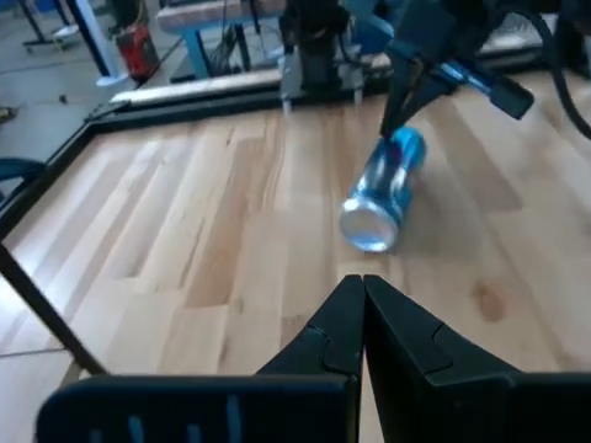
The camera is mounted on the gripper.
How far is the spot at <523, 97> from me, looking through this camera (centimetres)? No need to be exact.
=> 29 cm.
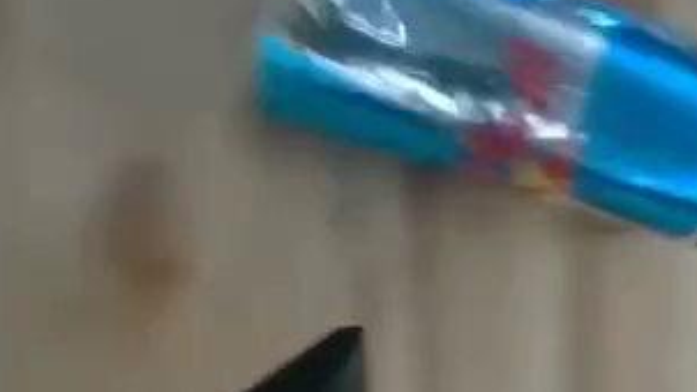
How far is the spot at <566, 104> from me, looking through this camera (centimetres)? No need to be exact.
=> 16 cm.
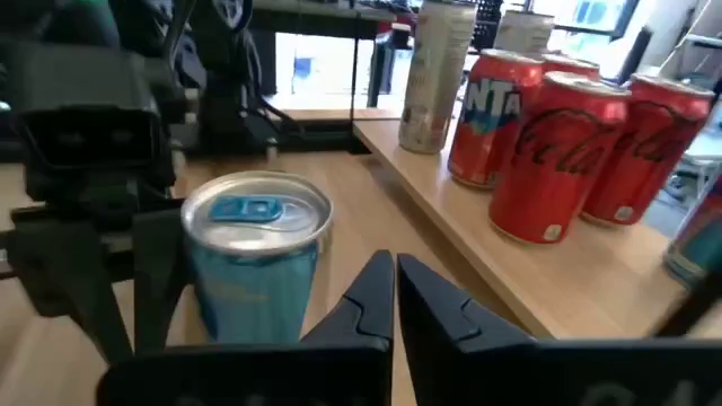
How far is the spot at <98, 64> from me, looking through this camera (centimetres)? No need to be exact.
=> 16 cm.
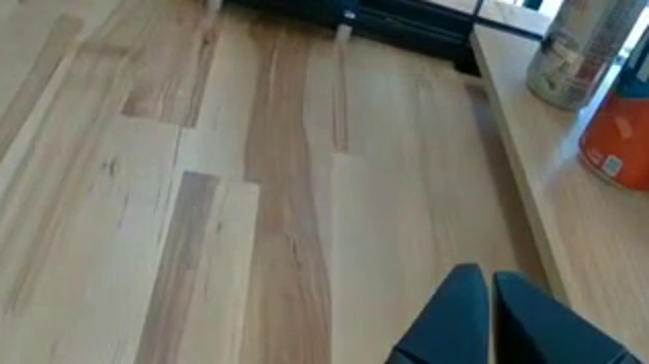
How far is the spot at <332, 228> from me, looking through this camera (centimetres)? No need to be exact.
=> 40 cm.
